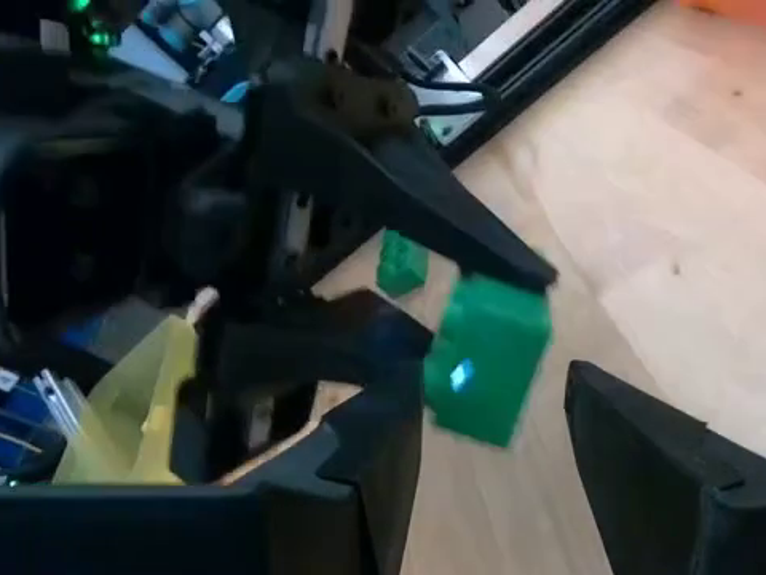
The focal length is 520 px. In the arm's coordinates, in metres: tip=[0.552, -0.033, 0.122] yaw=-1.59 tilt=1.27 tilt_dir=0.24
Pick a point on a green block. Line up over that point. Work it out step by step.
Green block: pixel (490, 342)
Spot straight below the gripper: (501, 378)
Error right in the image ~ 0.002 m
Error up in the image ~ 0.006 m
Image right, in the arm's axes = (cos(yaw), sin(yaw)) = (cos(-1.59), sin(-1.59)) = (-0.019, -1.000)
Image up, in the arm's axes = (-sin(yaw), cos(yaw)) = (1.000, -0.019)
Move = error right * image right + error up * image up = 0.002 * (-0.019, -1.000) + 0.006 * (1.000, -0.019) = (0.006, -0.002) m
New position = tip + move = (0.552, -0.033) + (0.006, -0.002) = (0.558, -0.035) m
Length of the move = sqrt(0.006**2 + (-0.002)**2) = 0.006 m
Already lined up (within 0.02 m)? 0.006 < 0.02, so yes
